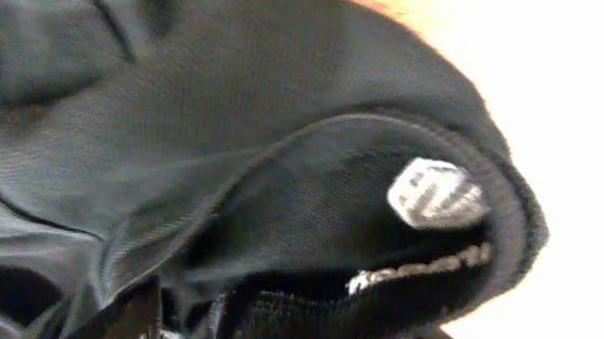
wrist-cam TCP alignment to the black fabric at (187, 141) (centimetres) = left by 1.5, then up by 4.7
